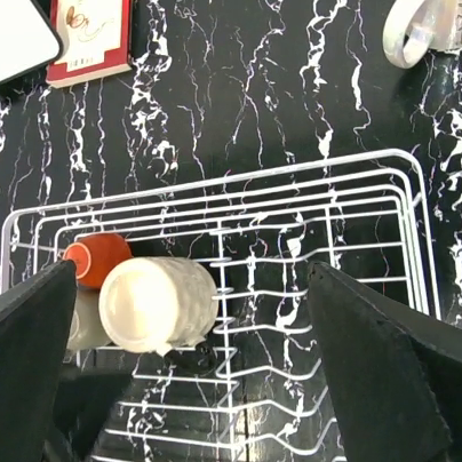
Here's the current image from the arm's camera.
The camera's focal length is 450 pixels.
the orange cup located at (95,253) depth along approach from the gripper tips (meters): 0.19
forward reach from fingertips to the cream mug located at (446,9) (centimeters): 28
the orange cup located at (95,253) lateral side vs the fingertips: left
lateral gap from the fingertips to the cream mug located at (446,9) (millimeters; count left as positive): -208
